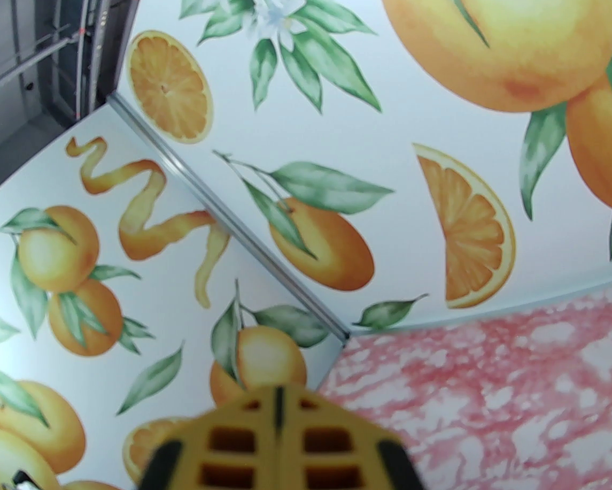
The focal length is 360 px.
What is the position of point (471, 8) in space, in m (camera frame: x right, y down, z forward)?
(0.196, -0.266, 0.302)

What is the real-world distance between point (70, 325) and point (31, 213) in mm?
284

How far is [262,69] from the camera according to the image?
0.53 m

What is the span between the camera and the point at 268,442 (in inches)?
2.56

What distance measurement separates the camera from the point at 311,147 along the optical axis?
1.989 ft

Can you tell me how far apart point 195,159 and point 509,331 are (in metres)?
0.78

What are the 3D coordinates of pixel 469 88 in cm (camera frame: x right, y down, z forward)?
(20.9, -19.3, 38.1)

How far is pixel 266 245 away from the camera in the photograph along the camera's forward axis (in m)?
0.92

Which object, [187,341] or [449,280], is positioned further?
[187,341]

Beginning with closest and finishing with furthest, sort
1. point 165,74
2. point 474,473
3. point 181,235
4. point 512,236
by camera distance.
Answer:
point 474,473
point 512,236
point 165,74
point 181,235

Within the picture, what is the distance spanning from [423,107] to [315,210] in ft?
1.10

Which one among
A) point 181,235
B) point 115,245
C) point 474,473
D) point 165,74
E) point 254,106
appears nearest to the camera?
point 474,473

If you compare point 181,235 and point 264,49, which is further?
point 181,235

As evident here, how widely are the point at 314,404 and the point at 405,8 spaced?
1.439ft

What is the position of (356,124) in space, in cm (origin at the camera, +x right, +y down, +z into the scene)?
(7.9, -18.2, 52.1)

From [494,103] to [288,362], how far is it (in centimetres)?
78.4

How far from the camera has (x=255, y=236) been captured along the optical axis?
920 mm

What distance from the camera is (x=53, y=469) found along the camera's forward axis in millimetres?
522

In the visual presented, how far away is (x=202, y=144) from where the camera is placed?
0.77 meters

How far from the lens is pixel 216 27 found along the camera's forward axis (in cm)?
51.0

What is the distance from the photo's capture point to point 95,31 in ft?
6.48

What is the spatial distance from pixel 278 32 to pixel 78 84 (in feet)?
9.44

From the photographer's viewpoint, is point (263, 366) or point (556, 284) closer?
point (556, 284)
